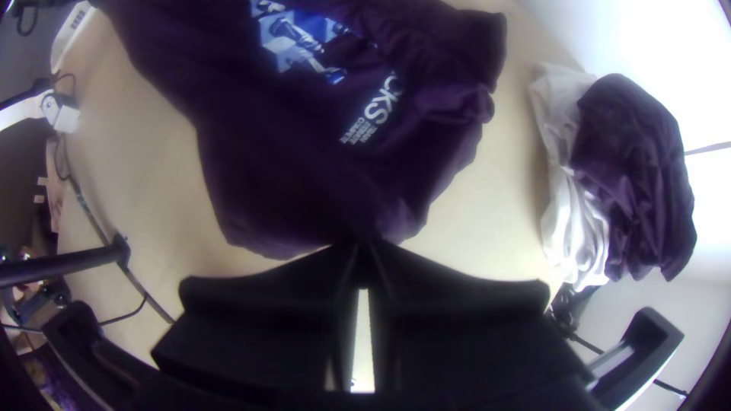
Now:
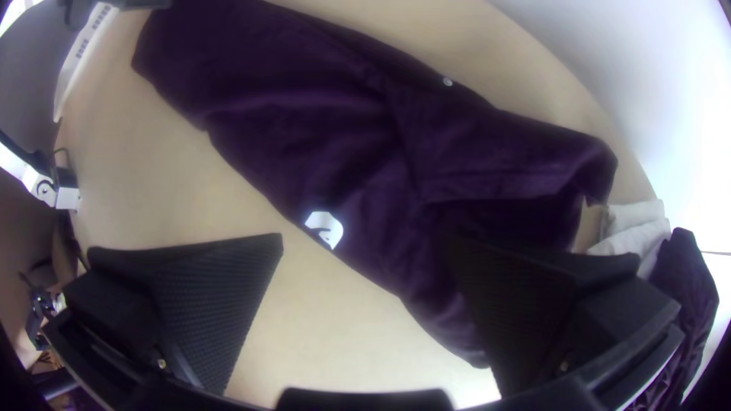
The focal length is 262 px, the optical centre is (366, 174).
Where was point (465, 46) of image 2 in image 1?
out of view
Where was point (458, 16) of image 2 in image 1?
out of view
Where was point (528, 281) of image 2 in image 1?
on the gripper
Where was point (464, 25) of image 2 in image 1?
out of view
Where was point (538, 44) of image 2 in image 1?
out of view
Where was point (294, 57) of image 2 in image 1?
out of view
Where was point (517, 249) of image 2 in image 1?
on the gripper
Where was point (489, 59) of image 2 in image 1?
out of view
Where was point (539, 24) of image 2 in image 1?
out of view
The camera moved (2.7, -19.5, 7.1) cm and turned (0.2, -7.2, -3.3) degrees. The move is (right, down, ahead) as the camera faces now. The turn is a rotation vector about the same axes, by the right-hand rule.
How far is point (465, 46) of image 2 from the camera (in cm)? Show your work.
Match in image 1: out of view, so can't triangulate
Estimated depth ≈ 24.6 cm
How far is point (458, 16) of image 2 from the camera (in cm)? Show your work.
Match in image 1: out of view, so can't triangulate
Estimated depth ≈ 25.0 cm
